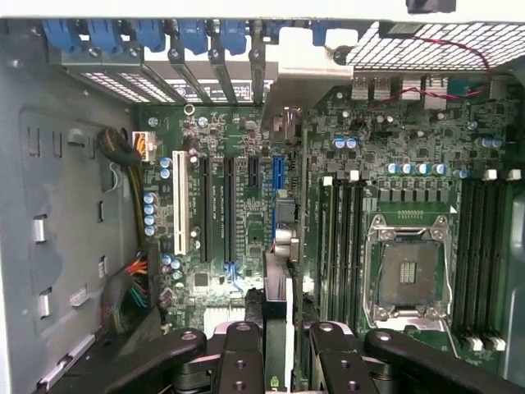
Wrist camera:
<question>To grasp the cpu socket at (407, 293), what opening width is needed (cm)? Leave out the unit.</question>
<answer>7.4</answer>
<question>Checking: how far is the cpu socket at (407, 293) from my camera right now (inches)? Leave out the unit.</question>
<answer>11.2</answer>
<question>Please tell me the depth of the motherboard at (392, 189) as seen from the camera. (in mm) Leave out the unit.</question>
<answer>276</answer>
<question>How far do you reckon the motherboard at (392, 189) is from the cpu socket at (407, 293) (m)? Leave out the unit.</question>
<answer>0.094</answer>
